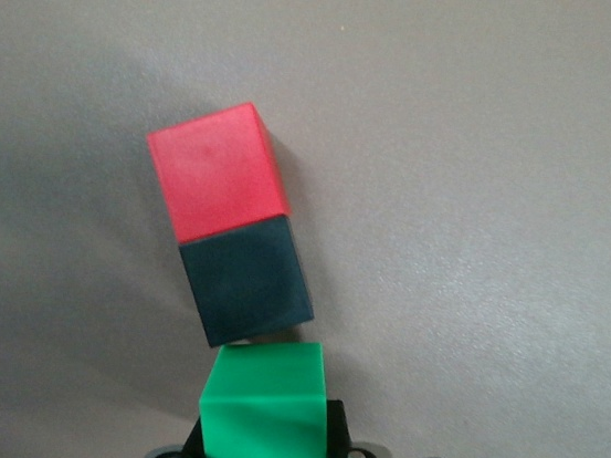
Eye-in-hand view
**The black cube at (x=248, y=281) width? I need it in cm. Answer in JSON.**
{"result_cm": 3.5}

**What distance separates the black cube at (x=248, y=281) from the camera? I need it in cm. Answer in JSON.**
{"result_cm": 13.7}

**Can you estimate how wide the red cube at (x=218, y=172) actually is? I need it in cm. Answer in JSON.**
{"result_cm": 3.7}

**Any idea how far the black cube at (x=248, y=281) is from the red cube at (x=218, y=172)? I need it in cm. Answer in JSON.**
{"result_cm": 3.6}

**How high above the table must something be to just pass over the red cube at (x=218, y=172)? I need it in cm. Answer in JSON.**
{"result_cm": 3.3}

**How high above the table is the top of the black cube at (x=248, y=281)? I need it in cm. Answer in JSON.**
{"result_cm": 3.3}

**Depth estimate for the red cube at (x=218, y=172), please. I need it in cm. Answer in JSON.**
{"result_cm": 13.4}

